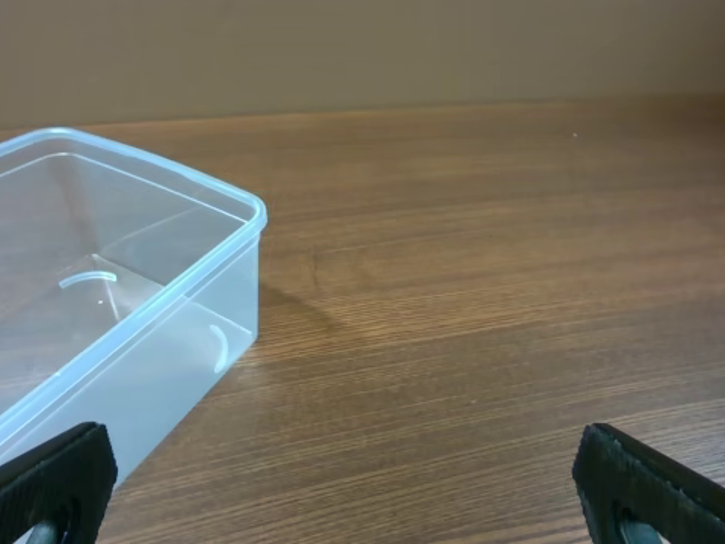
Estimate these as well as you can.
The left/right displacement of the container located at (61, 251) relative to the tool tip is 20.9 cm left.
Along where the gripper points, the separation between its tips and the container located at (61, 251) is 25.5 cm.
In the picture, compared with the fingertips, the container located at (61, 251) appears higher.
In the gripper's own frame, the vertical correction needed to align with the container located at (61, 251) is 6.9 cm down.
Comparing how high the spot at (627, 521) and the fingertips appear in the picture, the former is lower.
